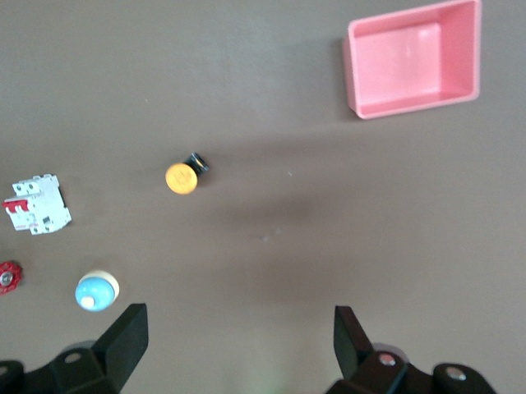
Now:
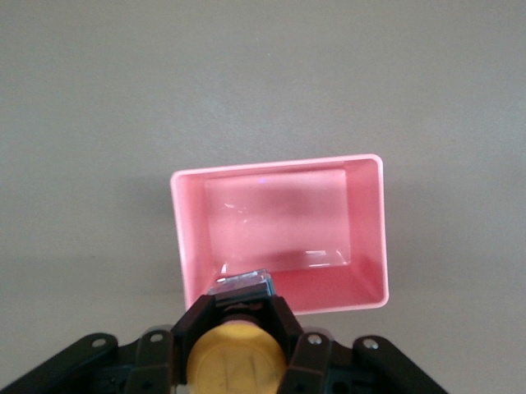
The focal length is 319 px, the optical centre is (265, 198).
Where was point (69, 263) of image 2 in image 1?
[253, 108]
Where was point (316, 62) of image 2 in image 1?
out of view
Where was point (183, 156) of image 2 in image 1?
[328, 23]
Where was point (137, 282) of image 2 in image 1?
[299, 117]
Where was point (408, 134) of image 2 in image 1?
out of view
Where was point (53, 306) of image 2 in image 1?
[244, 140]
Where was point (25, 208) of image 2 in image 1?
[222, 72]
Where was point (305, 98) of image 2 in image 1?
out of view
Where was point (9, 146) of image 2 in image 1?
[209, 29]
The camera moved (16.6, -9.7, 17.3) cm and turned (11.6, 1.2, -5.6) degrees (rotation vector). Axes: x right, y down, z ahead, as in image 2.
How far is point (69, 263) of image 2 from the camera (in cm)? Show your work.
Same point in image 1: (253, 108)
Lens distortion: small
With the camera's turn undone = (253, 108) rotated by (-11.6, -1.2, 5.6) degrees = (252, 174)
Parallax in x = 252 − 69 = 183 px
Pixels from centre = 252 − 265 = -13 px
Depth = (focal length × move right − pixels from centre × move ahead) ÷ parallax = (319 × 16.6 − (-13) × 17.3) ÷ 183 = (5295.4 − (-224.9)) ÷ 183 = 5520.3 ÷ 183 = 30.2 cm
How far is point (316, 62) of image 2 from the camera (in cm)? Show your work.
Same point in image 1: out of view, so can't triangulate
Depth ≈ 27.9 cm
